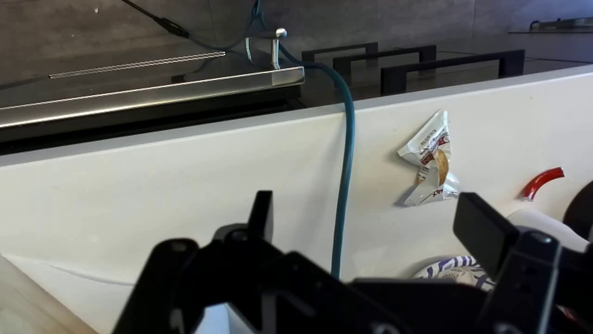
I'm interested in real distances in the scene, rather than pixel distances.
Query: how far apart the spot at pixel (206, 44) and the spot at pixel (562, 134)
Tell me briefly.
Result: Best guess: 1057mm.
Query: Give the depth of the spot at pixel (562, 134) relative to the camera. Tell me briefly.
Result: Maybe 404mm.
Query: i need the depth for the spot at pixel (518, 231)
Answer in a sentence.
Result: Its depth is about 123mm.
